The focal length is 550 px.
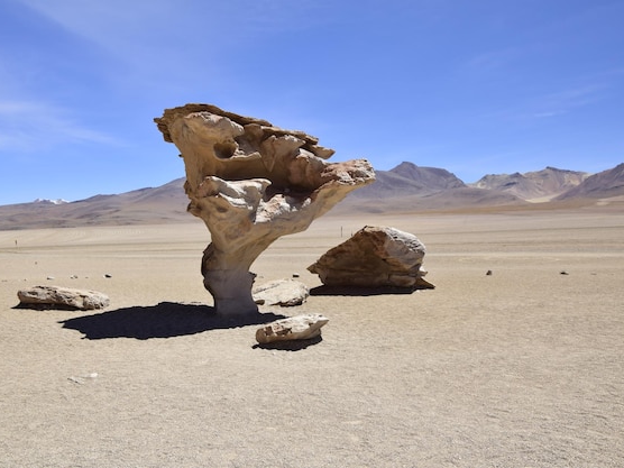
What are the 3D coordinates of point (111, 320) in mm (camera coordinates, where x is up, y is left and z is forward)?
(-1638, 3800, 10361)

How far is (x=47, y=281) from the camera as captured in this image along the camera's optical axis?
58.3 ft

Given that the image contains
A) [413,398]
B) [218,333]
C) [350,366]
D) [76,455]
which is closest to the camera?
[76,455]

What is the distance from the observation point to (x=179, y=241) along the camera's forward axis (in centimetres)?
4456

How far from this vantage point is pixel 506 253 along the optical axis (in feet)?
78.3

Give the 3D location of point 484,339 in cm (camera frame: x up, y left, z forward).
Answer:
(-162, -264, 850)

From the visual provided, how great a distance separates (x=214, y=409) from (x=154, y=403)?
69 cm

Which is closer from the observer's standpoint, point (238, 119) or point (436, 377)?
point (436, 377)

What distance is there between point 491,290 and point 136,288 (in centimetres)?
937

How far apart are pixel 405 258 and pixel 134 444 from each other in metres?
9.92

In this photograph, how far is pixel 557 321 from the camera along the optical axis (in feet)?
31.5

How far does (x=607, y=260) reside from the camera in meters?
18.8

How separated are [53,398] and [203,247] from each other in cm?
3186

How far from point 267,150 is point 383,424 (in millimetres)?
6776

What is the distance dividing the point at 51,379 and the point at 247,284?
4.75 m

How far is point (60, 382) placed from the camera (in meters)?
6.43

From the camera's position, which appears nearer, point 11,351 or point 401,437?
point 401,437

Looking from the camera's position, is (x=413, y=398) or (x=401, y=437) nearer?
(x=401, y=437)

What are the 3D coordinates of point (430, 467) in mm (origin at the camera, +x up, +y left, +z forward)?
(-1777, -901, 4205)

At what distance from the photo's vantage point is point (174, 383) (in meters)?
6.38

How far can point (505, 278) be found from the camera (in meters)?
15.2

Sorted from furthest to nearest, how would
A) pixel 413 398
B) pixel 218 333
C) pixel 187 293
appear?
pixel 187 293 → pixel 218 333 → pixel 413 398

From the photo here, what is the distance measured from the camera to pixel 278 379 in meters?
6.48
